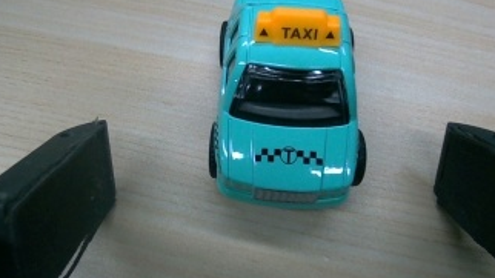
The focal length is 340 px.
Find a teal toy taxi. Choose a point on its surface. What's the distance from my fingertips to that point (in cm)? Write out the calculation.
Where the fingertips would meet: pixel (270, 129), depth ≈ 11.2 cm
Teal toy taxi: pixel (288, 149), depth ≈ 7.9 cm
Ahead = object depth - fingertip depth = 7.9 - 11.2 = -3.3 cm
Right of the fingertips ≈ 0.2 cm
Down from the fingertips ≈ 0.3 cm
Total distance = sqrt(ahead^2 + right^2 + down^2) = sqrt((-3.3)^2 + 0.2^2 + 0.3^2) = 3.3 cm
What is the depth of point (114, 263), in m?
0.09
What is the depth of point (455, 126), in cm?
8.0
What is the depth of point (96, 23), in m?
0.13
